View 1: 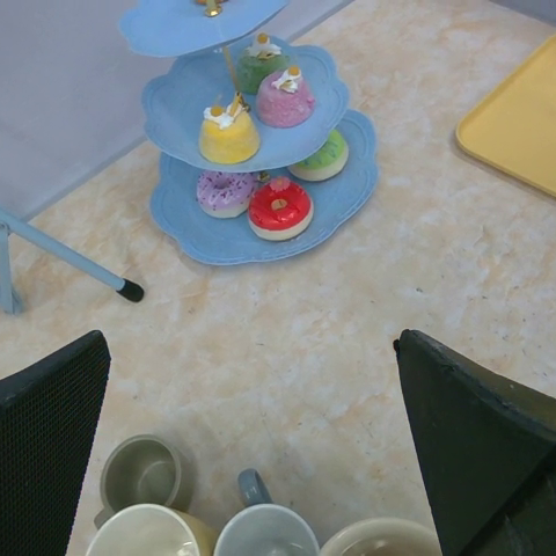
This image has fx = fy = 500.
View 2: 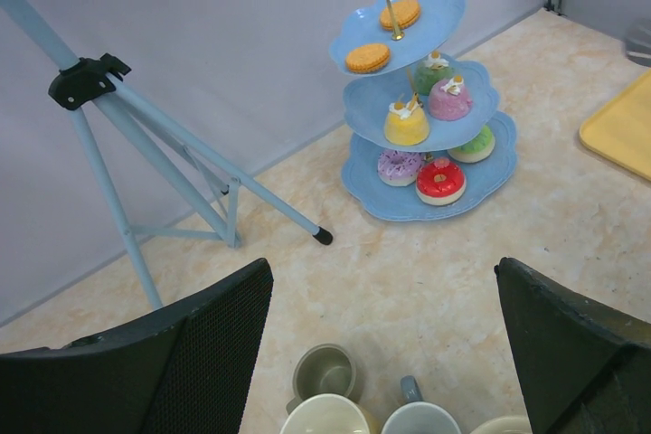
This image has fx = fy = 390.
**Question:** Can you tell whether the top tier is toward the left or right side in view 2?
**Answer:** right

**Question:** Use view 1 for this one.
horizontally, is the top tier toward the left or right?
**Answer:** left

